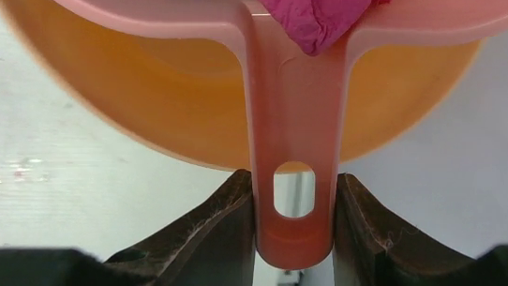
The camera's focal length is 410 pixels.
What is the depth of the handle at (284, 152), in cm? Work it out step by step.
Actual size ~ 2.4 cm
Edges: (250, 152), (338, 152)
Apparent size = 338 - 250 = 88 px
Depth = focal length * actual size / apparent size = 410 * 2.4 / 88 = 11.2 cm
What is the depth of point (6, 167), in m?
0.358
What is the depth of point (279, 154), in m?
0.114
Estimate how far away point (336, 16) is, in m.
0.092
